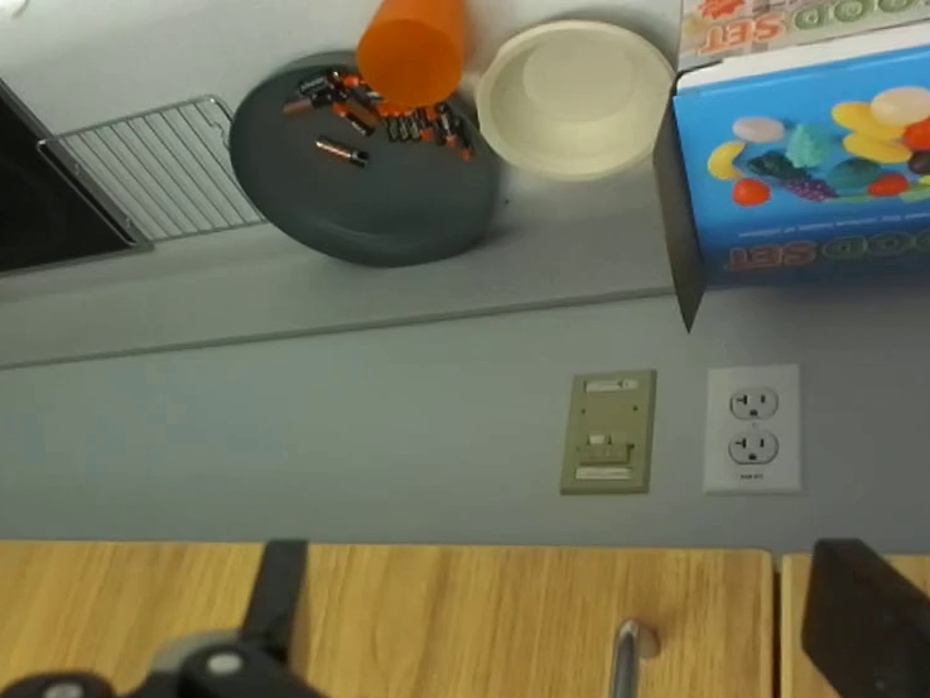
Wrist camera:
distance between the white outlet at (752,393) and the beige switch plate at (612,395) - 109 millimetres
